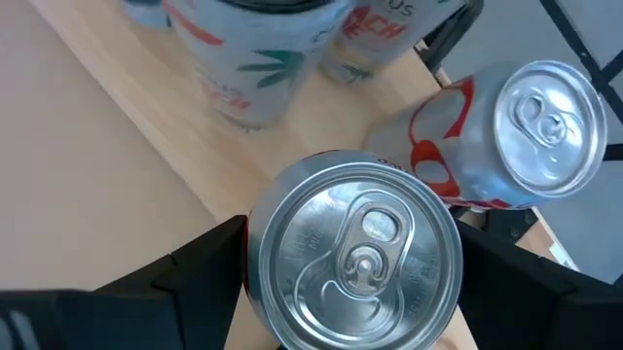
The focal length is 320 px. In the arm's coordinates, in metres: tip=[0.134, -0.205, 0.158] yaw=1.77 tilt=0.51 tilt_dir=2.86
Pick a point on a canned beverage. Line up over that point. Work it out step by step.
Canned beverage: pixel (355, 257)
Spot straight below the gripper: (346, 230)
Gap right in the image ~ -0.006 m (as if seen from straight overhead; perspective puts the point's pixel right of the landing spot)
Gap up in the image ~ -0.005 m
Image right, in the arm's axes = (cos(yaw), sin(yaw)) = (cos(1.77), sin(1.77)) = (-0.198, 0.980)
Image up, in the arm's axes = (-sin(yaw), cos(yaw)) = (-0.980, -0.198)
Move = gap right * image right + gap up * image up = -0.006 * (-0.198, 0.980) + (-0.005) * (-0.980, -0.198) = (0.006, -0.005) m
New position = tip + move = (0.134, -0.205) + (0.006, -0.005) = (0.140, -0.210) m
Length of the move = sqrt(0.006**2 + (-0.005)**2) = 0.008 m
Lined up already (within 0.02 m)? 0.008 < 0.02, so yes
